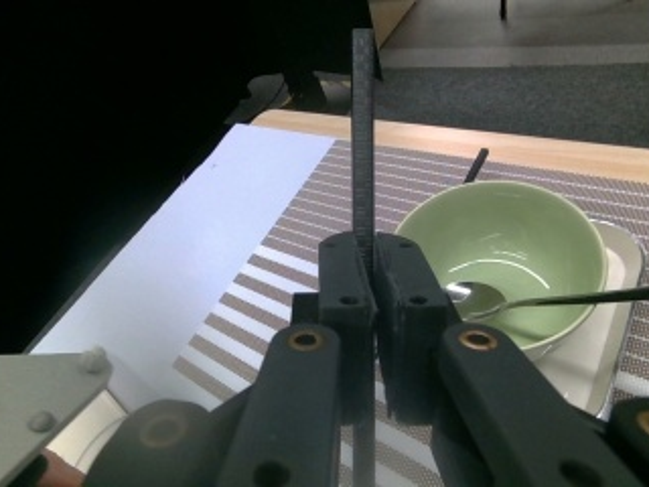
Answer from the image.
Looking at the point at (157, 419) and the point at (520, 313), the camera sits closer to the point at (157, 419).
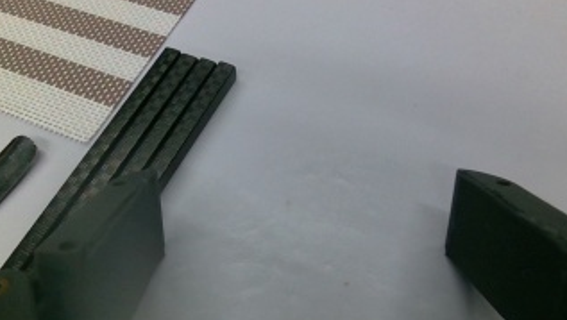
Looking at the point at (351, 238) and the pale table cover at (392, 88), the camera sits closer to the point at (351, 238).
